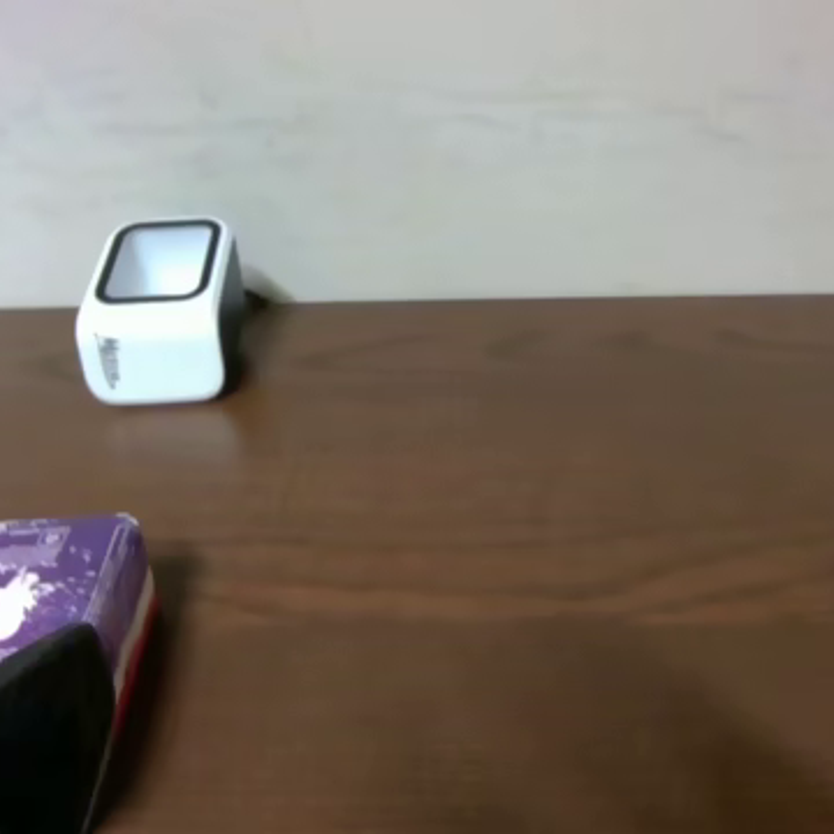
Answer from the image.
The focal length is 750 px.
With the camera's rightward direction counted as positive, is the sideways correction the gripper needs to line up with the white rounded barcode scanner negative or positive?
negative
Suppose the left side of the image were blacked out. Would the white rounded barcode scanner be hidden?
yes
